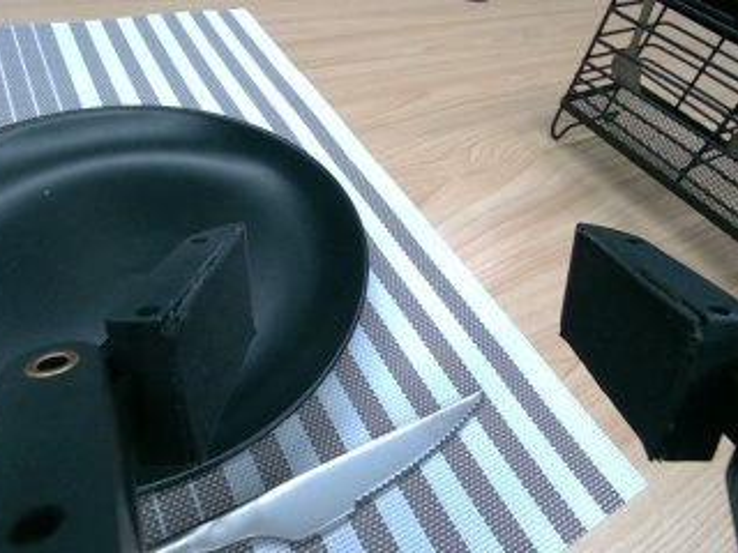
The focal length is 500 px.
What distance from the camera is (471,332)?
243 millimetres

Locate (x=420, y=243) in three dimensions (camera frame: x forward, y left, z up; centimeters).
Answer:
(27.8, -2.9, 1.9)

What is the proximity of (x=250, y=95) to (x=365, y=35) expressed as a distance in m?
0.14

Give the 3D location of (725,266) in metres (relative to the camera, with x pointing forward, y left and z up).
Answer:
(0.301, -0.220, 0.006)

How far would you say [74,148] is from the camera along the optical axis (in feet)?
0.89

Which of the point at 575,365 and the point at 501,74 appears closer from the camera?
the point at 575,365

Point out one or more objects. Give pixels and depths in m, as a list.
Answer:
- knife (337, 489): 0.185 m

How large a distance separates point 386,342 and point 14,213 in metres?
0.19

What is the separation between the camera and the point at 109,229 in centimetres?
25.2

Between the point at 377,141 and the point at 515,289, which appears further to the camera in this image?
the point at 377,141

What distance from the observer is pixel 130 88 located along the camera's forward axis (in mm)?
337

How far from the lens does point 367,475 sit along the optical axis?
0.19 m

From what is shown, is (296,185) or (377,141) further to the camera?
(377,141)

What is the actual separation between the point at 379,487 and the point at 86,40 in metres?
0.38

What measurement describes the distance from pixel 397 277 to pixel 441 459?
0.312ft

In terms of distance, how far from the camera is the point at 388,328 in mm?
238

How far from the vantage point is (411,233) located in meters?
0.28

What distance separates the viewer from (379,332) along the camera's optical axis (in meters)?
0.24
